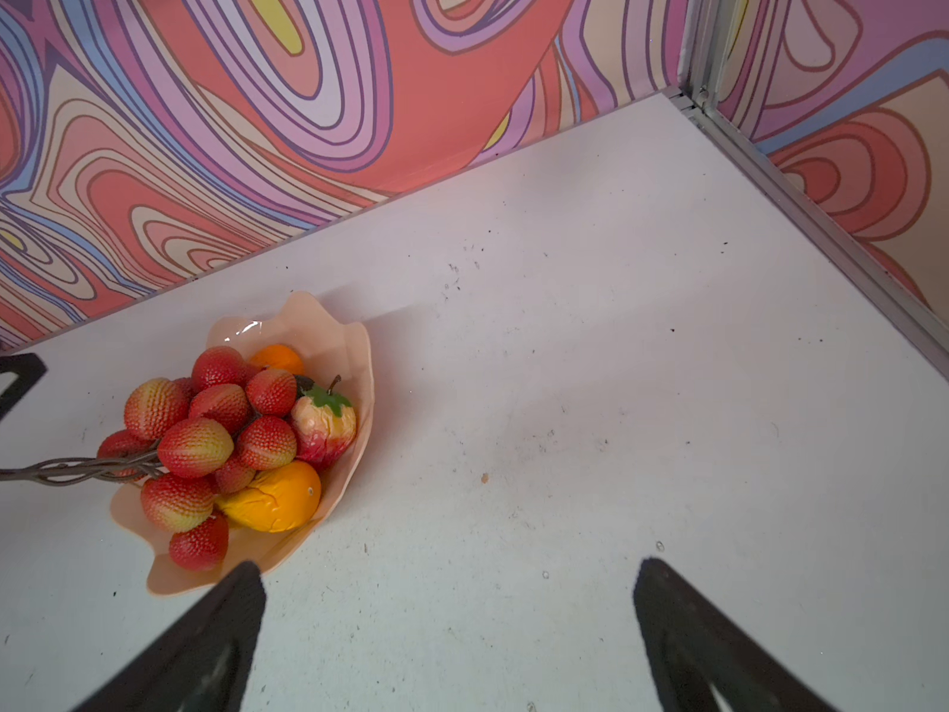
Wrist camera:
For someone standing in front of the camera and facing it, is the yellow oblong fruit at column 274, row 505 to their right or left?
Answer:
right
If the gripper is at the image centre, which way, right or left, must it move in the image to reach the red-yellow strawberry at column 195, row 448?
Answer:
left
